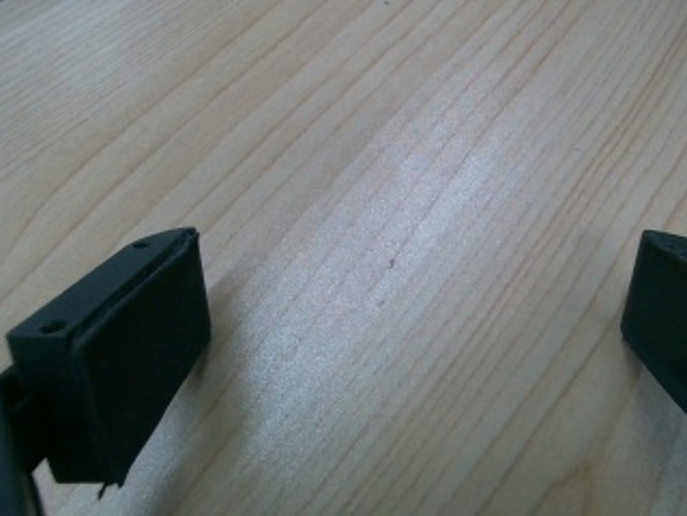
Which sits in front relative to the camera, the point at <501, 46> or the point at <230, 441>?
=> point at <230, 441>
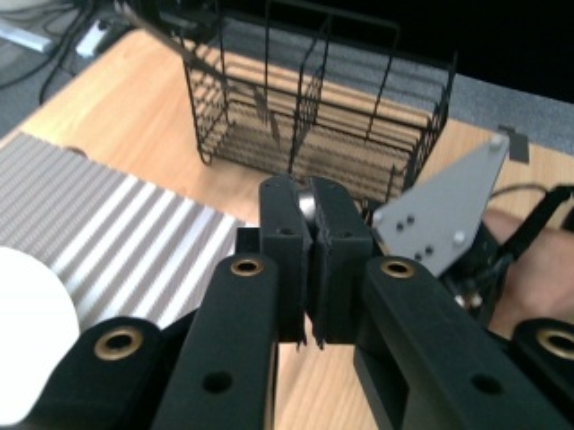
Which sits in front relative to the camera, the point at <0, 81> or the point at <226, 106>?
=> point at <226, 106>
